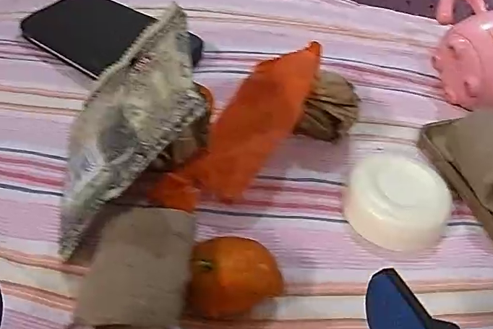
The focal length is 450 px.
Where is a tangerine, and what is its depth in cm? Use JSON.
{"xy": [234, 275], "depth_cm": 16.6}
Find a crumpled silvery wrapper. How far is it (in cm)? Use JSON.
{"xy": [130, 118], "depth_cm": 18.7}
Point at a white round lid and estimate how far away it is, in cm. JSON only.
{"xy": [396, 201], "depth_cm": 20.1}
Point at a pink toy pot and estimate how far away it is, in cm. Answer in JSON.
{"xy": [489, 56], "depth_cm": 25.6}
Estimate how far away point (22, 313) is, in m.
0.170
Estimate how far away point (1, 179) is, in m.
0.233
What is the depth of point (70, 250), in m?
0.189
